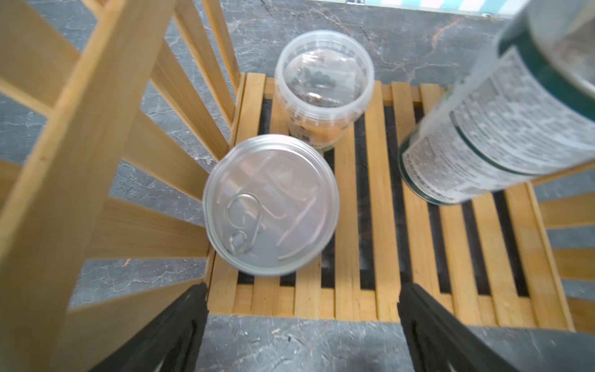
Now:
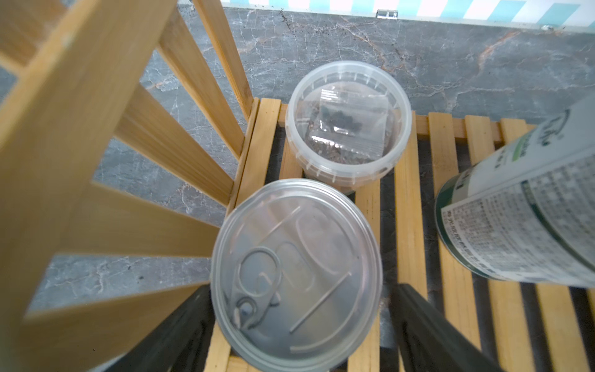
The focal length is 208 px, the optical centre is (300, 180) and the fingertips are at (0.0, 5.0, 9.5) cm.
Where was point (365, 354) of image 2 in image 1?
[348, 275]
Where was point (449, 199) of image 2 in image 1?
[407, 146]
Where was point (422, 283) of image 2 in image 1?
[390, 217]
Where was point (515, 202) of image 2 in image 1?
[446, 129]
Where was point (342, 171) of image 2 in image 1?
[323, 114]
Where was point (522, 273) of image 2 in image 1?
[457, 188]
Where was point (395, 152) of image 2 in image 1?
[362, 98]
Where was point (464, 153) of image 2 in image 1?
[421, 115]
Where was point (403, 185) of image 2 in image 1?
[372, 142]
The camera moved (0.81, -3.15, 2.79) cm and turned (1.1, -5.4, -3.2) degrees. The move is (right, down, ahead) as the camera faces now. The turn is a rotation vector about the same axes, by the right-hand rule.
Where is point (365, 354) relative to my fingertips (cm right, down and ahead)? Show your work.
Match in image 1: (348, 275)
Lens distortion: small
Corrected for the turn = (348, 275) rotated by (-1.1, 5.4, 3.2) degrees = (364, 286)
Disparity in y = 286 - 354 = -68 px
Pixels from centre = 286 - 180 = 106 px
Depth = (focal length * move down - pixels from centre * move ahead) / disparity = (208 * (-3.15) - 106 * 2.79) / (-68) = (-655.2 - 295.74) / (-68) = -950.94 / (-68) = 14.0 cm
Right of the camera: about 4.4 cm
Down from the camera: about 11.0 cm
From the fingertips = (right, down, depth) - fingertips = (4.4, 11.0, 14.0) - (0.0, 5.0, 9.5) = (4.4, 6.0, 4.5) cm
Would the fingertips close on that exact spot? no
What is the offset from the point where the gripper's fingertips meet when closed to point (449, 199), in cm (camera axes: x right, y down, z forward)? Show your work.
Match in image 1: (407, 146)
Lens distortion: small, but non-square pixels can throw off triangulation
Depth: about 14.2 cm
Right of the camera = (x - centre x) * depth / focal length = (449 - 300) * 14.2 / 208 = 10.2 cm
Down from the camera = (y - centre y) * depth / focal length = (199 - 180) * 14.2 / 208 = 1.3 cm
From the fingertips = (right, down, depth) - fingertips = (10.2, 1.3, 14.2) - (0.0, 5.0, 9.5) = (10.2, -3.7, 4.7) cm
Would the fingertips close on that exact spot? no
